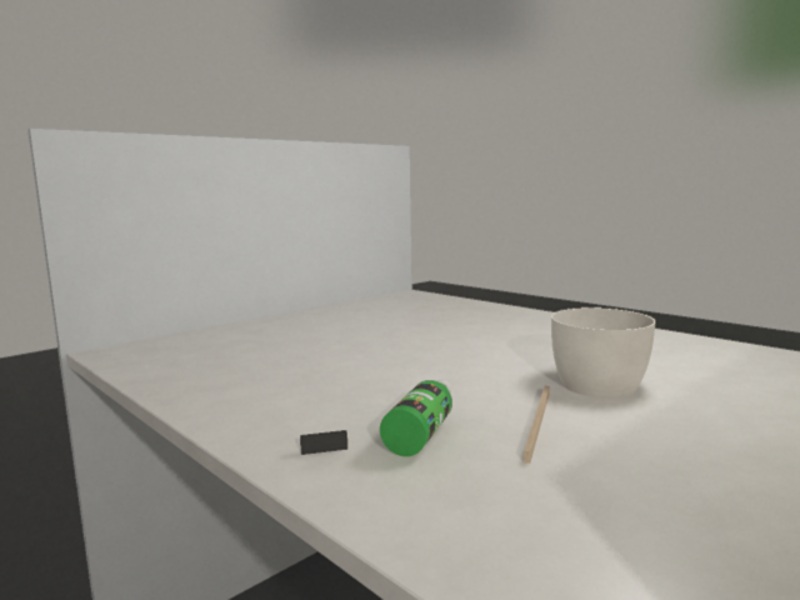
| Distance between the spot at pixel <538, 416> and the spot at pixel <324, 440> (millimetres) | 314 millimeters |
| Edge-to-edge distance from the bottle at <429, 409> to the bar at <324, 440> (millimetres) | 46 millimeters |
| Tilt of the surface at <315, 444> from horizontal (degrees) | 90° |
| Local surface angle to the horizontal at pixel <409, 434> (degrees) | 90° |
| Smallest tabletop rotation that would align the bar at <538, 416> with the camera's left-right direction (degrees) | 71° |
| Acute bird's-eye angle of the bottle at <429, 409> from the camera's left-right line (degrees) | 69° |
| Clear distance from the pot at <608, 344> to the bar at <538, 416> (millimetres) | 37 millimeters |
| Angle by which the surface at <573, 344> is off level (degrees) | 87° |
